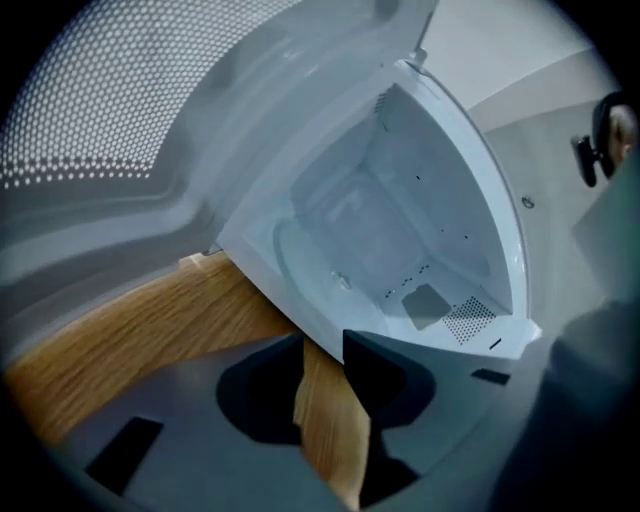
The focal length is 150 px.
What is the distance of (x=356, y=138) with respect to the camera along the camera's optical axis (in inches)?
6.14

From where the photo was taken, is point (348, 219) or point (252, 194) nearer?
point (252, 194)

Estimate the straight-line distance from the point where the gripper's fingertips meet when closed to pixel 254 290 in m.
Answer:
0.091

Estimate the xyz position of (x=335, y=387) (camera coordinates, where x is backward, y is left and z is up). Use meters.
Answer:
(-0.140, -0.017, -0.149)

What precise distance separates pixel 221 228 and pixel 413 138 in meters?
0.194

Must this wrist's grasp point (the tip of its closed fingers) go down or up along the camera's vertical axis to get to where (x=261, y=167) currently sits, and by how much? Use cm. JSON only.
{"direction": "up", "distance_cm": 11.5}

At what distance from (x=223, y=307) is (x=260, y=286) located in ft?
0.125

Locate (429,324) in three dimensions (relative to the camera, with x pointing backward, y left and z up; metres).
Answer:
(-0.204, -0.178, -0.110)

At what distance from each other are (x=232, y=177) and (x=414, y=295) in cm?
34.5

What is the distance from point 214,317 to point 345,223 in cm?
29.6

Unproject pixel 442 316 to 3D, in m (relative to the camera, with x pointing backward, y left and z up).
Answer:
(-0.195, -0.196, -0.096)

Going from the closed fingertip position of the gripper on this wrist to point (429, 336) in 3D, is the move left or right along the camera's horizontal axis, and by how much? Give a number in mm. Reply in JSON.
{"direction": "right", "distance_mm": 160}

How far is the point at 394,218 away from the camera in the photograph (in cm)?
30.9

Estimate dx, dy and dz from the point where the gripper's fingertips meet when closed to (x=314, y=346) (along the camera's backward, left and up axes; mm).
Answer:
(-50, 15, -50)

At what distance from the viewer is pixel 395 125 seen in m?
0.112

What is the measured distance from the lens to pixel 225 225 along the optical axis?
0.109 m

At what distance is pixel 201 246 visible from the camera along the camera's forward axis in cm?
10.1

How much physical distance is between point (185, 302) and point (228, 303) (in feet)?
0.122

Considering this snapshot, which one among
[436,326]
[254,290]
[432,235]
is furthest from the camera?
[432,235]

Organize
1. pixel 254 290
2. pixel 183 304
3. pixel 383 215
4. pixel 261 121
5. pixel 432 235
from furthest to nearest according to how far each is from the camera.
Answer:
pixel 383 215 > pixel 432 235 > pixel 254 290 > pixel 183 304 > pixel 261 121

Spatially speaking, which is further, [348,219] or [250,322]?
[348,219]

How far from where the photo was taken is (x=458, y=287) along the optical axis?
0.207 metres

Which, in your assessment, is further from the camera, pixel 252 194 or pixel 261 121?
pixel 252 194

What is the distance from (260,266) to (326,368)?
0.136 metres

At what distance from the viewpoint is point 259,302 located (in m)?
0.147

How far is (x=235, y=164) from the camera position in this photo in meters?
0.073

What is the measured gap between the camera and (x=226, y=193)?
8.4 cm
